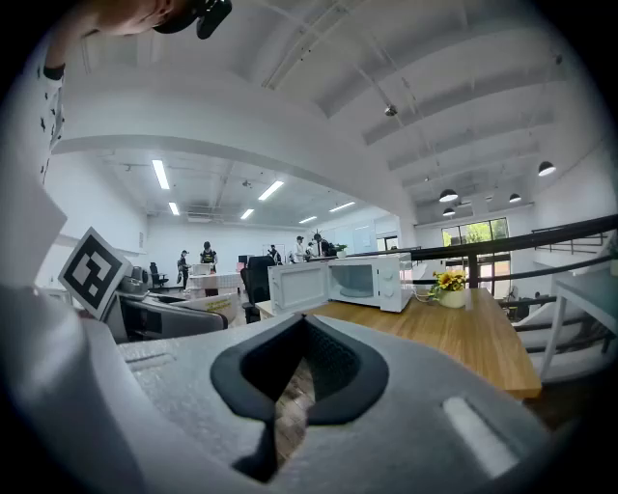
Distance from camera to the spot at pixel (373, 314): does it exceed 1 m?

no

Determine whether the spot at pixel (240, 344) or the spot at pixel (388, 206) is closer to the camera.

spot at pixel (240, 344)

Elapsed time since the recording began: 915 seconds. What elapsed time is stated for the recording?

915 seconds

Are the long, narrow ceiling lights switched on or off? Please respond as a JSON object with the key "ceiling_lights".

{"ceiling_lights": "on"}

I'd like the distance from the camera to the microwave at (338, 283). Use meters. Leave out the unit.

0.95

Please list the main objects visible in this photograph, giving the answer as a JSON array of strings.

["white microwave", "potted plant with yellow flowers", "wooden table", "black and white square marker", "office chair", "dark railing", "people in the background"]

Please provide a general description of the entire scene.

The photograph shows a bright, spacious indoor area with white walls and a high ceiling, seen through a wide-angle lens. A white microwave with its door open stands on a wooden surface beside a pot of yellow flowers. Several people are visible in the background, and part of a person appears at the upper left.

